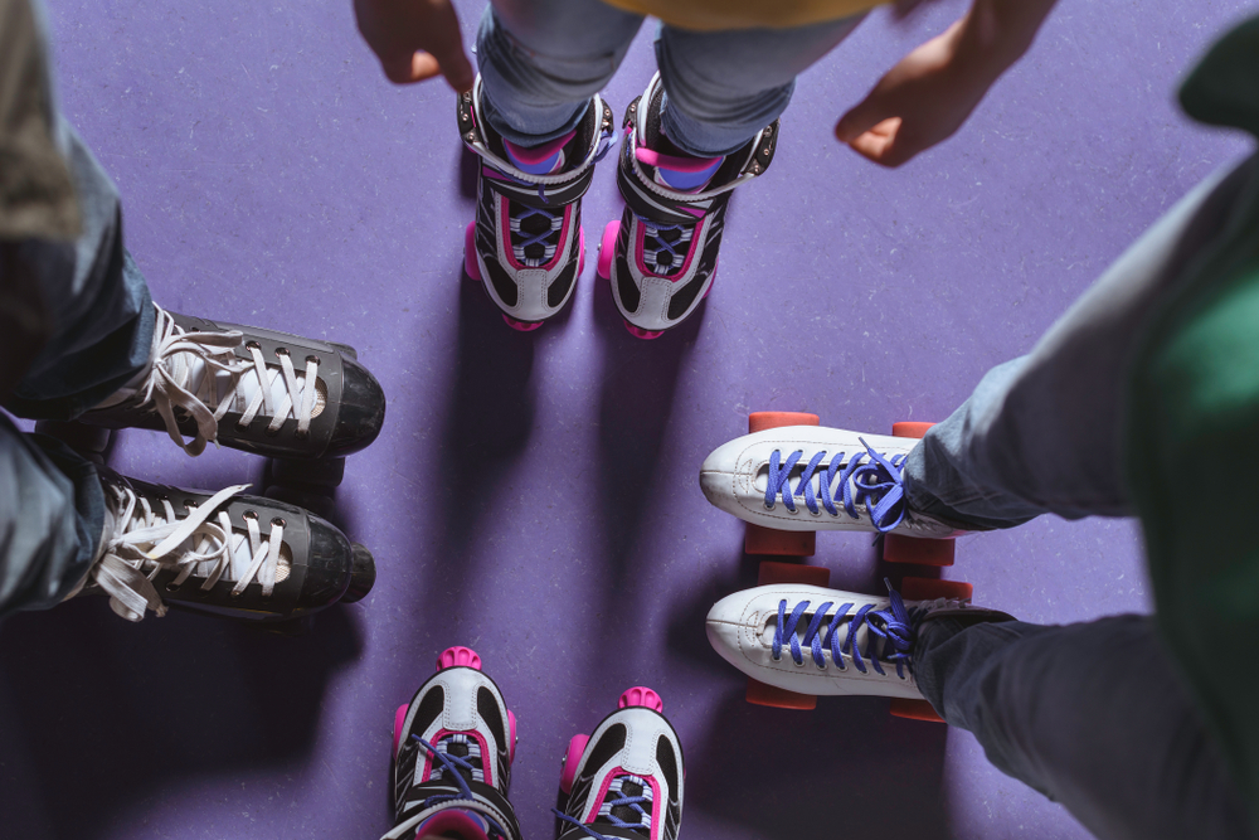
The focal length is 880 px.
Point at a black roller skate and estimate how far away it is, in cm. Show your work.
Location: (219, 554)
Opposite edges: (103, 542), (373, 572)
Size in pixels = sqrt((373 - 103)^2 + (572 - 542)^2) = 272 px
Actual size ≈ 22.2 cm
Distance = focal length * actual size / size in pixels = 880 * 22.2 / 272 = 71.8 cm
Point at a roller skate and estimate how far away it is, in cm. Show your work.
Location: (247, 392)
Opposite edges: (86, 412), (383, 404)
Size in pixels = sqrt((383 - 86)^2 + (412 - 404)^2) = 297 px
Actual size ≈ 25.3 cm
Distance = focal length * actual size / size in pixels = 880 * 25.3 / 297 = 75.0 cm
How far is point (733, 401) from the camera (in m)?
0.87
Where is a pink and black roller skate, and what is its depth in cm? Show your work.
Location: (669, 217)
Opposite edges: (641, 338), (659, 76)
Size in pixels = sqrt((659 - 641)^2 + (338 - 76)^2) = 263 px
Actual size ≈ 23.6 cm
Distance = focal length * actual size / size in pixels = 880 * 23.6 / 263 = 79.0 cm
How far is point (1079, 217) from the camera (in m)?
0.90
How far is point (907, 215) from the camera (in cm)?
89.4
